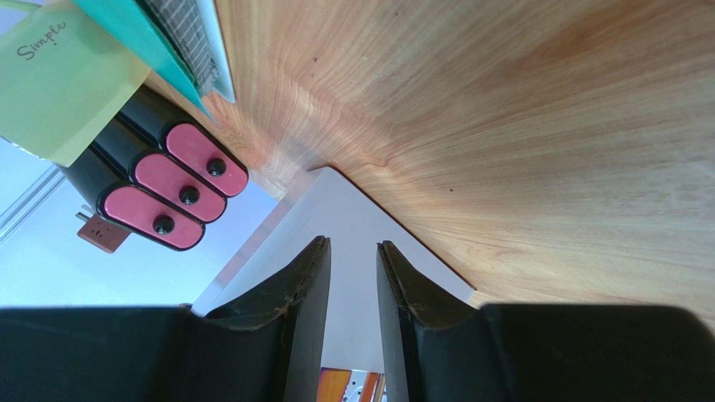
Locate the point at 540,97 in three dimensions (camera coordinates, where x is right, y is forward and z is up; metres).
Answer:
(0.038, 0.072, 0.021)

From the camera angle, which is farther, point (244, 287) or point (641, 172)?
point (244, 287)

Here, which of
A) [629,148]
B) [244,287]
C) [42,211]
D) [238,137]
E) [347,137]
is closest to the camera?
[629,148]

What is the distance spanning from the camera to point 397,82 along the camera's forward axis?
0.10 m

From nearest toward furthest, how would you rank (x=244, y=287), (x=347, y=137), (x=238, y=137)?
(x=347, y=137) → (x=244, y=287) → (x=238, y=137)

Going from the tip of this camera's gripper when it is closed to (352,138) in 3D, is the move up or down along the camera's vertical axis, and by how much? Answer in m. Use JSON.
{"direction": "up", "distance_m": 0.045}

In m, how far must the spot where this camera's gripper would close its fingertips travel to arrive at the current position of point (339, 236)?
0.08

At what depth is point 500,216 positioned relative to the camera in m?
0.13

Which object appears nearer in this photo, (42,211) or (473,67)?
(473,67)

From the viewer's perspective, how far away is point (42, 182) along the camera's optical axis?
2.674 ft

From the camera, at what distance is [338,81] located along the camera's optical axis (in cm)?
12.4

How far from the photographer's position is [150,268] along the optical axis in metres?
0.89

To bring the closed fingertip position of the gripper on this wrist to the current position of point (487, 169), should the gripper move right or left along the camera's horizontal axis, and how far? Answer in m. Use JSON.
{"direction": "right", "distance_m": 0.042}

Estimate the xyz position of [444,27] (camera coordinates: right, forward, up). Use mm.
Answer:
(19, 73, 35)

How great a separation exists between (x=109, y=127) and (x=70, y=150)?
315mm

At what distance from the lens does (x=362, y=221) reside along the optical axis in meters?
0.23

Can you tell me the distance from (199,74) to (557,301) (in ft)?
0.68

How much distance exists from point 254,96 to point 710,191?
7.83 inches

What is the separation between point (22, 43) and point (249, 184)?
0.71 metres

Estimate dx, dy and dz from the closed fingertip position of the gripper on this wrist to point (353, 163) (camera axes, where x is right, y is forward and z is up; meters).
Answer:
(0.001, 0.047, 0.037)

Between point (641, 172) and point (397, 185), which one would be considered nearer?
point (641, 172)

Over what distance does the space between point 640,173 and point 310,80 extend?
0.355 ft

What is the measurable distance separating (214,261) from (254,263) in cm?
78.8

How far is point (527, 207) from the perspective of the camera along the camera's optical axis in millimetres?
113

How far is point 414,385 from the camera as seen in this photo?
0.198 ft

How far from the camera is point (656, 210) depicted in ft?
0.25

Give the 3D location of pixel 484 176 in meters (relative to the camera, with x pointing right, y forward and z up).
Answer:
(0.042, 0.113, 0.007)
